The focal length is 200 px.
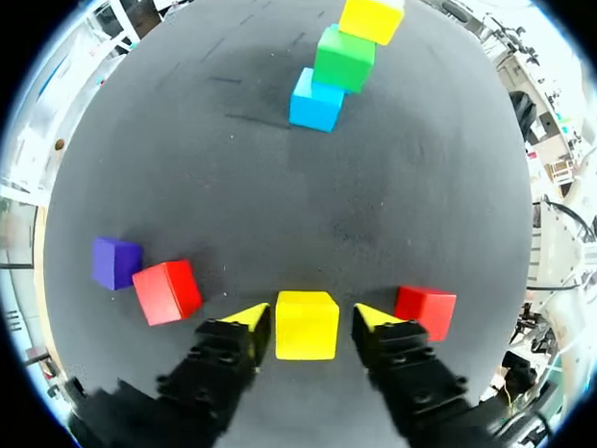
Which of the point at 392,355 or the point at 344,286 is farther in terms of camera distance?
the point at 344,286

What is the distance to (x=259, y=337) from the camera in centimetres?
8.7

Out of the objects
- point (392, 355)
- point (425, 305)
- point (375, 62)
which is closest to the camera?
point (392, 355)

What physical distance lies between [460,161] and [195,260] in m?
0.231

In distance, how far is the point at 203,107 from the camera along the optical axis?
0.425 feet

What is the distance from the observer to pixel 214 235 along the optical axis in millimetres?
120

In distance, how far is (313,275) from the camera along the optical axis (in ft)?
0.394

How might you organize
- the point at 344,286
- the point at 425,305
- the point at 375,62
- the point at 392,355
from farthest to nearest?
the point at 375,62
the point at 344,286
the point at 425,305
the point at 392,355

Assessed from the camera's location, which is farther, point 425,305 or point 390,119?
point 390,119

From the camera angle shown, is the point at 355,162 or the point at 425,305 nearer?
the point at 425,305

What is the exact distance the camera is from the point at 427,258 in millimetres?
124

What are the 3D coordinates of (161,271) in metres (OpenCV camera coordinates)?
(-0.072, 0.024, 0.087)

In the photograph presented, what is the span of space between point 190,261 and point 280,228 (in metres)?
0.063

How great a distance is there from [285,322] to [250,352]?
0.072 ft

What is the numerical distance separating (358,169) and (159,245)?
0.147 m

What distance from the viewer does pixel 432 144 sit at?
5.33 inches

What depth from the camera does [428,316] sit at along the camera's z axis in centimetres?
9.0

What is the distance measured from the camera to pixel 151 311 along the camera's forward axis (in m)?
0.083

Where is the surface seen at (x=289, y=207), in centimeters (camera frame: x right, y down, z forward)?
(-0.5, -1.0, 12.4)

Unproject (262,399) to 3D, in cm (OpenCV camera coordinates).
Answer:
(-2.9, 13.0, 10.7)

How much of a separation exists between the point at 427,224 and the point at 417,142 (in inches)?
2.66

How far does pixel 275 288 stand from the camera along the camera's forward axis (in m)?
0.118

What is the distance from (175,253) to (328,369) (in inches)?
5.16
